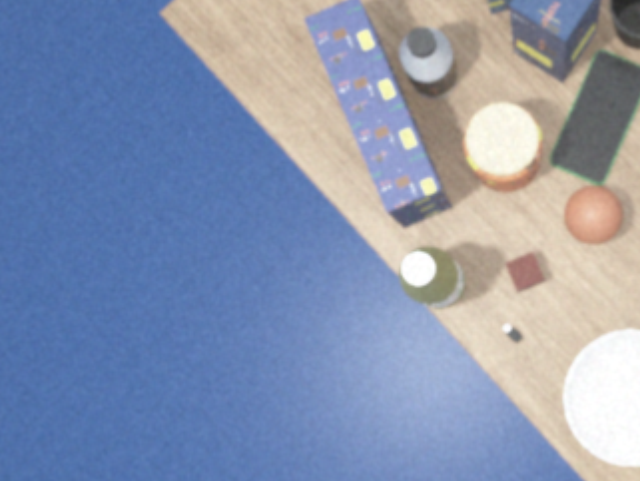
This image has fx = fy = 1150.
What depth does the camera see the bottle near <429, 62> at? [metres]
Answer:
~1.22 m.
whats closer to the camera the spot at pixel <539, 382> or the spot at pixel <300, 368>
Answer:
The spot at pixel <539, 382>.
What is the distance between the spot at pixel <579, 128> and the bottle near <429, 62>, measured point to point? [metres]
Answer:
~0.20 m.
How far does the spot at pixel <78, 182> lie from the point of view of this shot? [metres]
Answer:
~2.16 m.
what depth is the spot at pixel <579, 128> at
[metres]
Answer:
~1.30 m.
Tell me how far into the scene the spot at pixel <617, 372> sits, measured from the camera. [metres]
Answer:
~1.27 m.
